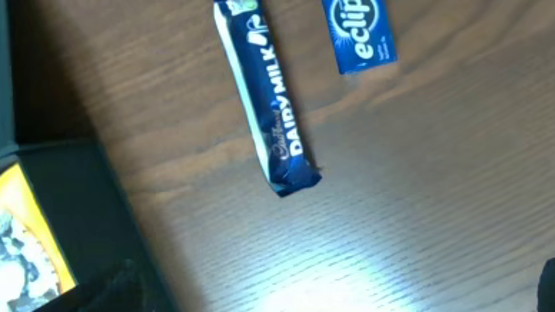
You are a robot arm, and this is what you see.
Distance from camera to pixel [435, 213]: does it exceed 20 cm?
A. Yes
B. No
A.
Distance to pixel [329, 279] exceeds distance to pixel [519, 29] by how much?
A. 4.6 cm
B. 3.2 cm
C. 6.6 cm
A.
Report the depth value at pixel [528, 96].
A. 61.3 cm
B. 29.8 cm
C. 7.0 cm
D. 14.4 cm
B.
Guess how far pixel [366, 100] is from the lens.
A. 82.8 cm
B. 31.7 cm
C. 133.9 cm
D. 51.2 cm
B.
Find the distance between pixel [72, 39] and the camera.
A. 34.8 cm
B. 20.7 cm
A.
